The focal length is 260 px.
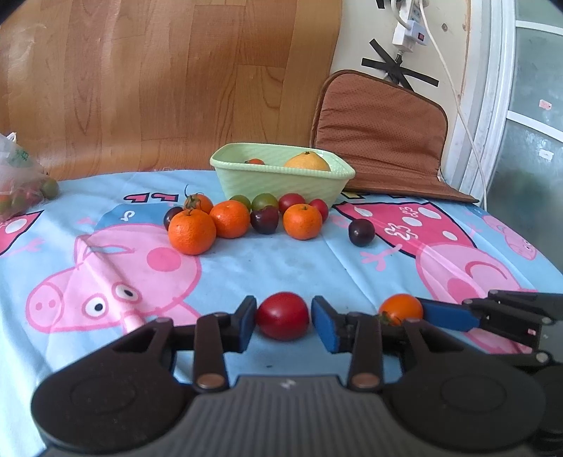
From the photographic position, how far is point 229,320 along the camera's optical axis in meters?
0.109

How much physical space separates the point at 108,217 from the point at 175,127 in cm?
26.6

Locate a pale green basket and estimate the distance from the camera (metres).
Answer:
(282, 179), 0.287 metres

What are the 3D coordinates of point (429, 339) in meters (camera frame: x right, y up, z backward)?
(0.051, -0.035, -0.080)

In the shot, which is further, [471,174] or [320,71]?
[471,174]

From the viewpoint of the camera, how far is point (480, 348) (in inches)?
5.97

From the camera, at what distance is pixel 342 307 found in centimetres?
18.4

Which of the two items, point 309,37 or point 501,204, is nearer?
point 309,37

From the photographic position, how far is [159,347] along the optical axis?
0.237 feet

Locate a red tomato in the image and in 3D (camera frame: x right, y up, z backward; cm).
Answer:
[282,315], at (-0.3, -4.1, -14.3)

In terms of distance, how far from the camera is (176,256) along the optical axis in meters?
0.212

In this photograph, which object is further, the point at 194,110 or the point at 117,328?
the point at 194,110

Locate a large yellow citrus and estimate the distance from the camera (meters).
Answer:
[307, 162], 0.309 meters

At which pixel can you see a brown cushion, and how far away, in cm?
[384,141], 54.3 cm

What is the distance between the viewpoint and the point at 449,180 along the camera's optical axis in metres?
0.645

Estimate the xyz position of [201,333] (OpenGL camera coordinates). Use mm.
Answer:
(-31, -32, -85)

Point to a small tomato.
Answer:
[254, 162]

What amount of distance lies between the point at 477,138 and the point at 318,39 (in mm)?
510

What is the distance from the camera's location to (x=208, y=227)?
21.3 centimetres

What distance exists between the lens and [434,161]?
0.607 m

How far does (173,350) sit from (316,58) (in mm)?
524

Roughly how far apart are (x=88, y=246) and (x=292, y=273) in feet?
0.629
